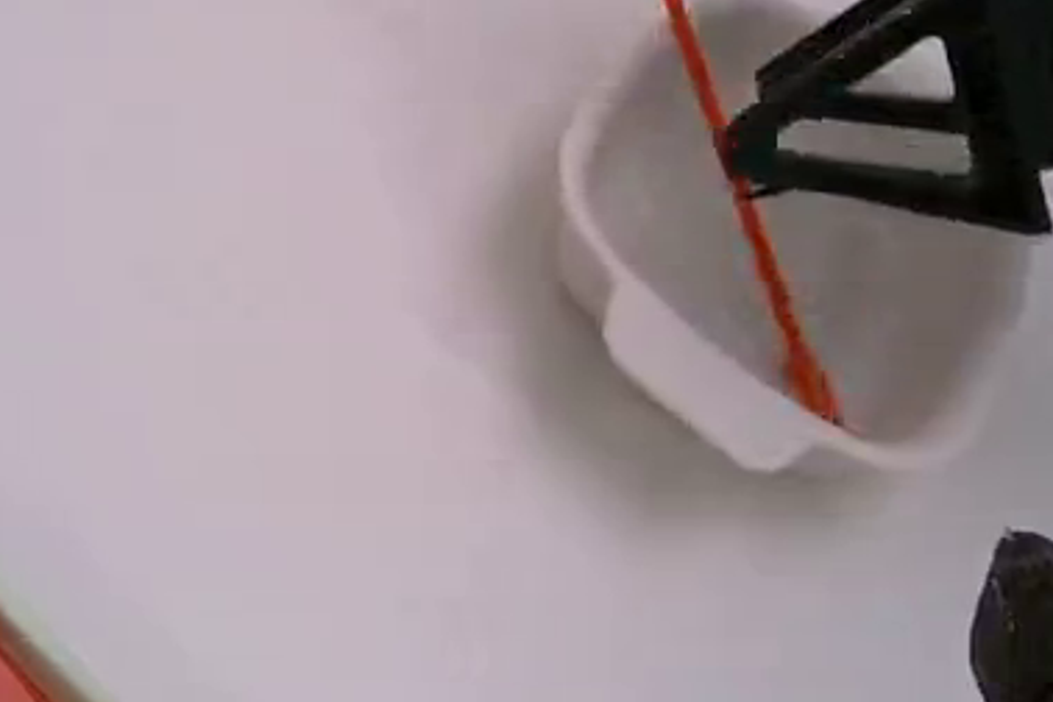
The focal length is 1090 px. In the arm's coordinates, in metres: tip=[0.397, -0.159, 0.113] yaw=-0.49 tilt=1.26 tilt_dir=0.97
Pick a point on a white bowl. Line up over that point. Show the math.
White bowl: at (906, 296)
Where the gripper would land: below the picture
Offset right in the picture ≈ 0.221 m
Offset up in the picture ≈ 0.206 m
Picture right, in the arm's axes = (cos(yaw), sin(yaw)) = (cos(-0.49), sin(-0.49)) = (0.882, -0.471)
Picture up, in the arm's axes = (-sin(yaw), cos(yaw)) = (0.471, 0.882)
Move = offset right · picture right + offset up · picture up = 0.221 · (0.882, -0.471) + 0.206 · (0.471, 0.882) = (0.292, 0.078) m
Goal = tip + move = (0.397, -0.159) + (0.292, 0.078) = (0.689, -0.081) m
Length of the move = √(0.292² + 0.078²) = 0.302 m
Lined up before moving (within 0.02 m)? 0.302 ≥ 0.02, so no
